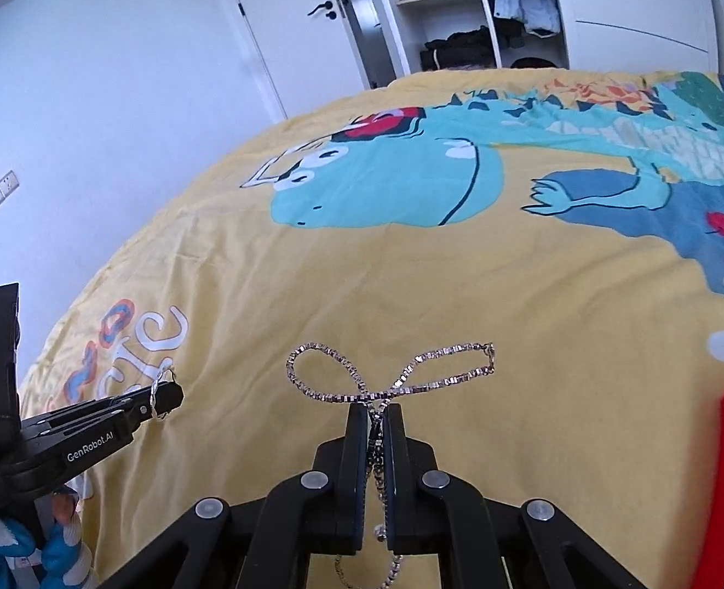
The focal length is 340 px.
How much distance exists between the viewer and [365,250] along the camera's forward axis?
11.99 inches

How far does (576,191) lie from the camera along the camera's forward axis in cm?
28.2

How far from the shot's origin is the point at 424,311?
235mm

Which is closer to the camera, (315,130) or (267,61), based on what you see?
(315,130)

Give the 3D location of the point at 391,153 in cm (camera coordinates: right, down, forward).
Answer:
(4.2, -21.1, 47.1)

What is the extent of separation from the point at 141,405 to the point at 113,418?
1.69 inches

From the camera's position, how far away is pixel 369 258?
0.968 feet

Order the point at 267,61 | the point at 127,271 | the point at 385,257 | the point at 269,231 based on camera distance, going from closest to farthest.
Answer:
the point at 385,257
the point at 269,231
the point at 127,271
the point at 267,61

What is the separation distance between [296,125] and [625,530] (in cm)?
104.5

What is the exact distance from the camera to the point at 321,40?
4.634 feet

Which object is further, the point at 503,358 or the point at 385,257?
the point at 385,257

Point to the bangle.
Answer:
[155, 397]

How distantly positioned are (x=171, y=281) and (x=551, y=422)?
1.446ft

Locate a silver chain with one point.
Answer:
(360, 381)

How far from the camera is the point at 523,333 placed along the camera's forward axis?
0.645ft

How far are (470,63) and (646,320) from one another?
1438 millimetres

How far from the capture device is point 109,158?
46.69 inches

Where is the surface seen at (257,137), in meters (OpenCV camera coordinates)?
(-0.318, -0.482, 0.920)

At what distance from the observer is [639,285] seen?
18.3cm

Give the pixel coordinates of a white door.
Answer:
(279, 24)
